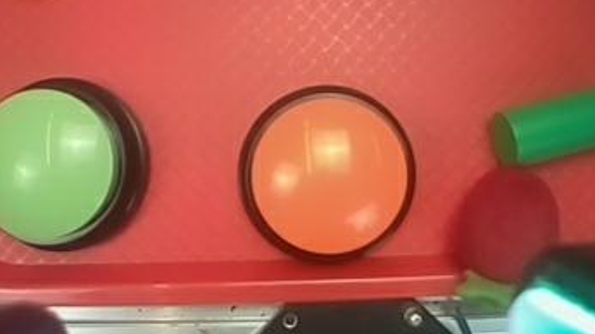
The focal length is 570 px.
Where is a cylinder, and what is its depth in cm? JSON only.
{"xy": [564, 124], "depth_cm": 28.1}
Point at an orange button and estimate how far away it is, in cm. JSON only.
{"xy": [328, 174], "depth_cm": 27.5}
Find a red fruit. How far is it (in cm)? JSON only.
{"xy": [507, 221], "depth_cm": 26.6}
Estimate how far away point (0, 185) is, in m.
0.267
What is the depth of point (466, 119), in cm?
31.1
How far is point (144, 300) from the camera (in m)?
0.291
